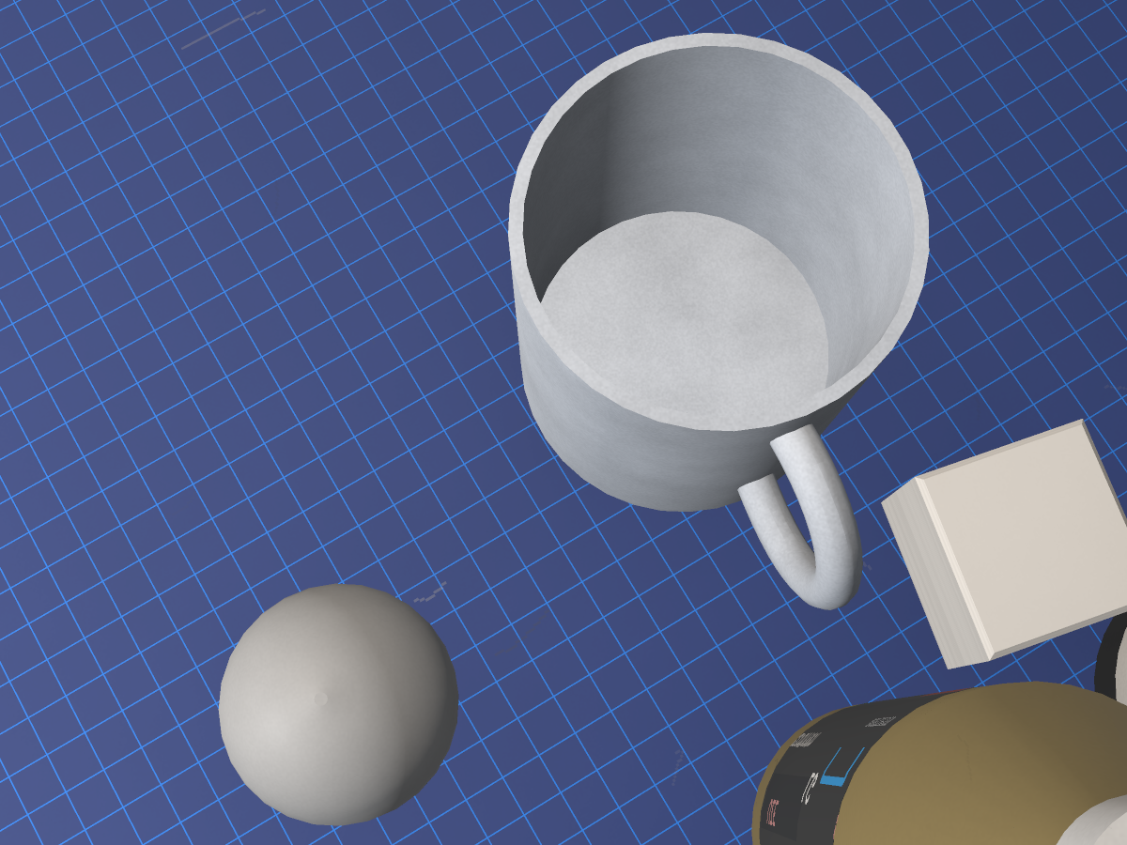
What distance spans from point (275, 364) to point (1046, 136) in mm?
226

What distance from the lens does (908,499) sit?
0.359 metres

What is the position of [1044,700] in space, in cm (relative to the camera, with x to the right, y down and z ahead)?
(8.0, 4.6, 24.0)

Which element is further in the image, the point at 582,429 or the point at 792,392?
the point at 792,392

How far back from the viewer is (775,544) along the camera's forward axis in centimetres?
35.4

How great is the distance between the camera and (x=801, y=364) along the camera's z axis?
1.280 ft

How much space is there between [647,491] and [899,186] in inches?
4.02

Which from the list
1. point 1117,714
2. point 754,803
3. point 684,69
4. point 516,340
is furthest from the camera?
point 516,340

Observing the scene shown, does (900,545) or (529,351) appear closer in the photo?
(529,351)

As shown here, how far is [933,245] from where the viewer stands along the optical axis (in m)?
0.402

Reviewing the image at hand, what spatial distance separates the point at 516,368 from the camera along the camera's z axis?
0.394m

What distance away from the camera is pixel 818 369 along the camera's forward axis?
39.0 centimetres

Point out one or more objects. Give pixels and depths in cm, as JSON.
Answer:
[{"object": "ball", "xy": [338, 704], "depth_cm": 31.9}]

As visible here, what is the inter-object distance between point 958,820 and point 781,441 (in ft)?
0.324

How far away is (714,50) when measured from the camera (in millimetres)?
307

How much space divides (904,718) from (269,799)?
150mm

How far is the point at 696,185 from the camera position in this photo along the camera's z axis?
1.249ft

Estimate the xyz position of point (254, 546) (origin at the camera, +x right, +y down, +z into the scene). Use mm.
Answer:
(-82, 33, 383)
